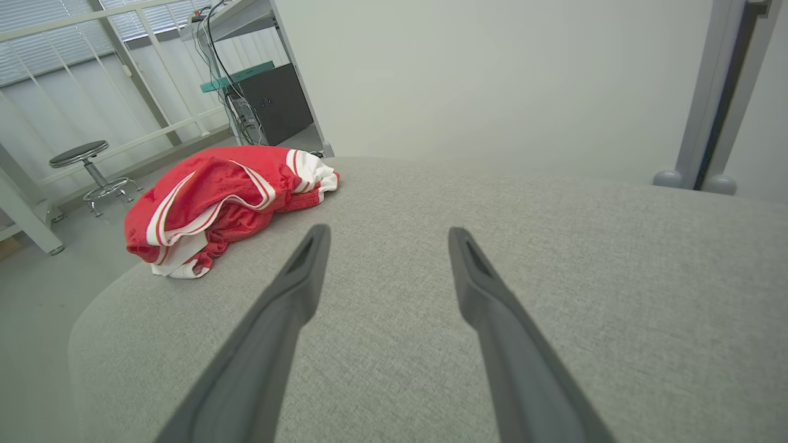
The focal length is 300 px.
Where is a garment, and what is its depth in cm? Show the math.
Location: (216, 197)
Edges: (135, 254), (302, 150)
Apparent span = sqrt((302 - 135)**2 + (254 - 150)**2) = 197 px
Physical span ~ 24.6 cm
Depth = focal length * physical span / apparent span = 300 * 24.6 / 197 = 37.5 cm
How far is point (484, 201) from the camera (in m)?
0.34
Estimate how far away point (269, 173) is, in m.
0.39
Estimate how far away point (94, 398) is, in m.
0.24
